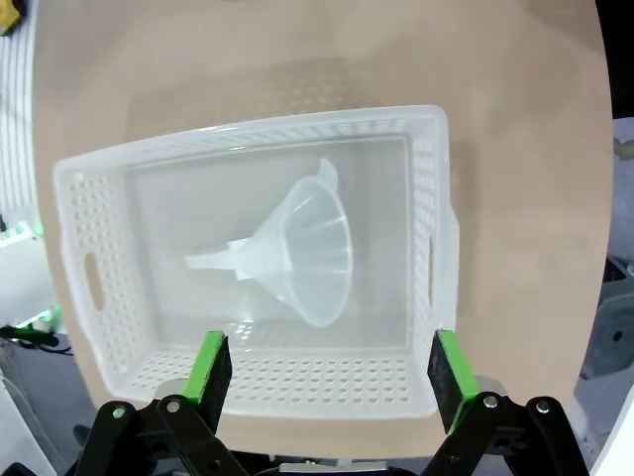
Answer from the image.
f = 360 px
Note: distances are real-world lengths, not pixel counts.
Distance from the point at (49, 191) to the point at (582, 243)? 549 millimeters
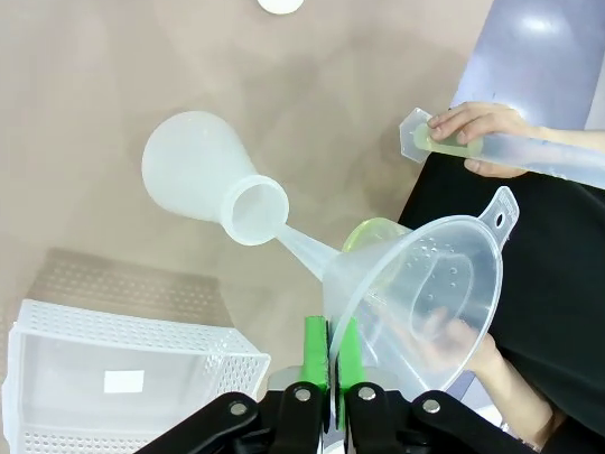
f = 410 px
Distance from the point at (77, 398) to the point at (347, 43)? 537 millimeters
